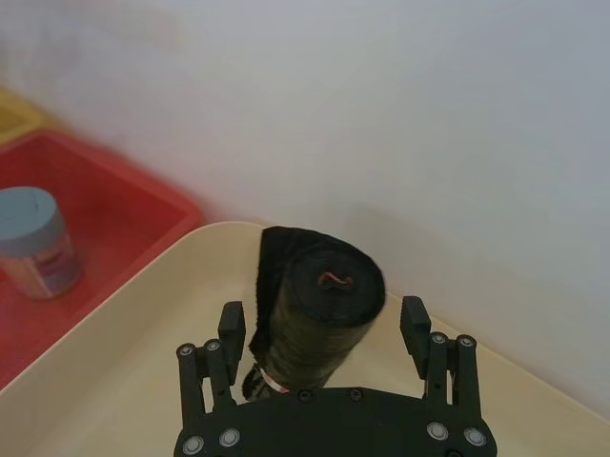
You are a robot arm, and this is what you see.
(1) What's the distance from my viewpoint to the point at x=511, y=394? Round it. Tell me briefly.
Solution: 10in.
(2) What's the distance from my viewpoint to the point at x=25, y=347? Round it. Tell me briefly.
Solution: 11in.
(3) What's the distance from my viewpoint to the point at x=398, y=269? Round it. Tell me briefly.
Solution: 10in.
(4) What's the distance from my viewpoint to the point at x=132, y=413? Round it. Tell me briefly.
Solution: 10in.
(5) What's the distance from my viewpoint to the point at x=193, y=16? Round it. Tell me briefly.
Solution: 9in.
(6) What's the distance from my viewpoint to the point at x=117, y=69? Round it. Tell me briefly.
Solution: 12in.
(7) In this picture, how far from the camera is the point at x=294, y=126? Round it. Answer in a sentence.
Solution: Its depth is about 9in.
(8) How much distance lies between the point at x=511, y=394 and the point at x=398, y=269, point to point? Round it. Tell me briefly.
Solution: Approximately 4in.
